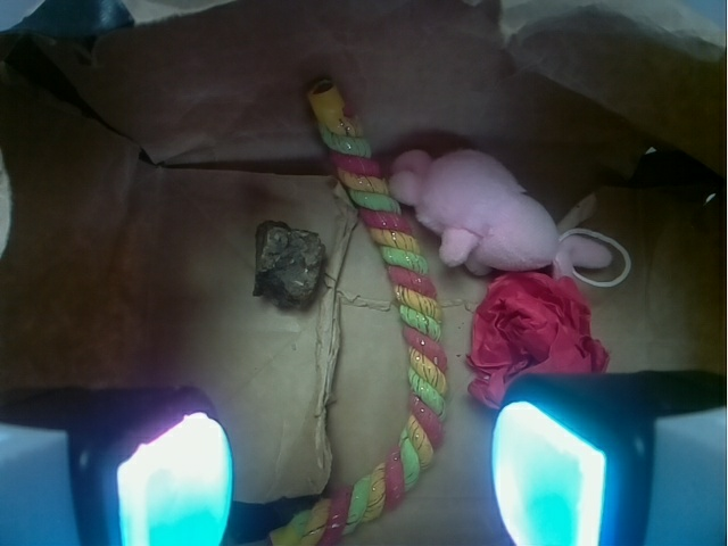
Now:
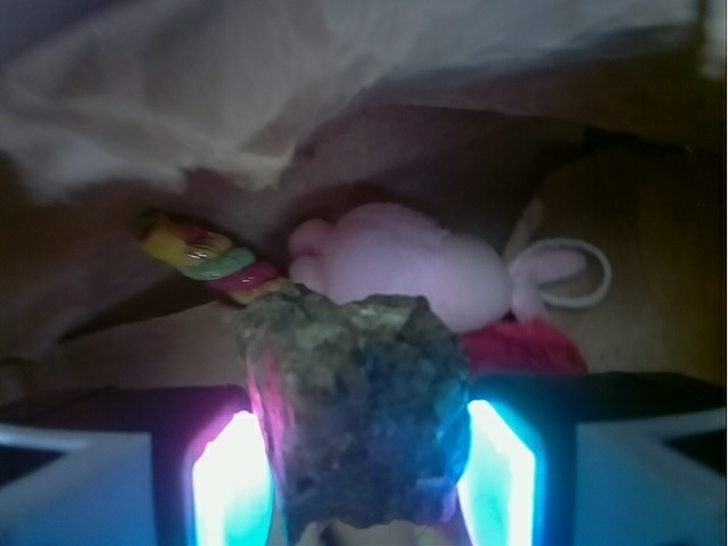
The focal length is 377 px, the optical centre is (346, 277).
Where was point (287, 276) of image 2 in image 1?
[387, 181]
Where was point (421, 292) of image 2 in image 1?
[495, 219]
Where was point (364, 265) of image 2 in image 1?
[460, 187]
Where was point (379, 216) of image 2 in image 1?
[480, 159]
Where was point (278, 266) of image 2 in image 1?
[379, 174]
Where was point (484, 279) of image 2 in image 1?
[544, 230]
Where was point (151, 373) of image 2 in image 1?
[239, 221]
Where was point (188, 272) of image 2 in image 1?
[327, 138]
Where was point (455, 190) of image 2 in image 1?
[532, 171]
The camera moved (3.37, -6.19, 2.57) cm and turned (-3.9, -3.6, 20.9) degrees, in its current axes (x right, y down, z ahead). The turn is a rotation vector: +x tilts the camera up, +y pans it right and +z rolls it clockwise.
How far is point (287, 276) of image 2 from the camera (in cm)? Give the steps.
In image 1: (387, 181)
Lens distortion: small
With the camera's turn undone = (387, 181) rotated by (3.9, 3.6, -20.9) degrees = (369, 140)
Shift in y = 140 - 276 = -136 px
Pixels from centre = 140 - 277 = -137 px
Depth = (focal length × move down - pixels from centre × move ahead) / shift = (377 × (-6.19) - (-137) × 2.57) / (-136) = (-2333.63 - (-352.09)) / (-136) = -1981.54 / (-136) = 14.6 cm
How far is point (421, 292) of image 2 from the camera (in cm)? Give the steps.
In image 1: (495, 219)
Lens distortion: small
With the camera's turn undone = (495, 219) rotated by (3.9, 3.6, -20.9) degrees = (489, 135)
Shift in y = 135 - 292 = -157 px
Pixels from centre = 135 - 277 = -142 px
Depth = (focal length × move down - pixels from centre × move ahead) / shift = (377 × (-6.19) - (-142) × 2.57) / (-157) = (-2333.63 - (-364.94)) / (-157) = -1968.69 / (-157) = 12.5 cm
